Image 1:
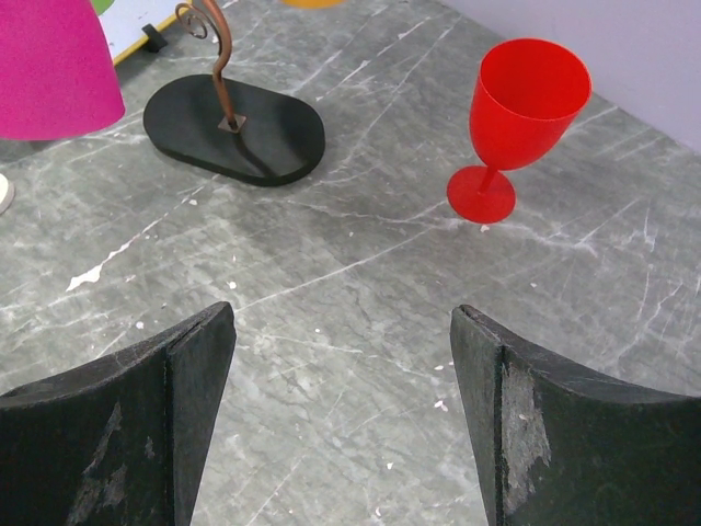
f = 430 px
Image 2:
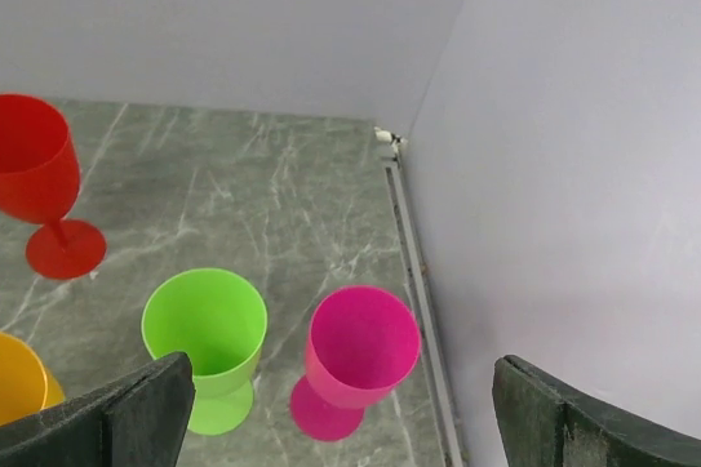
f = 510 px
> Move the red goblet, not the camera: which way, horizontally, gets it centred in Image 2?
right
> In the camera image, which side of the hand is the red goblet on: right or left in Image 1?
right
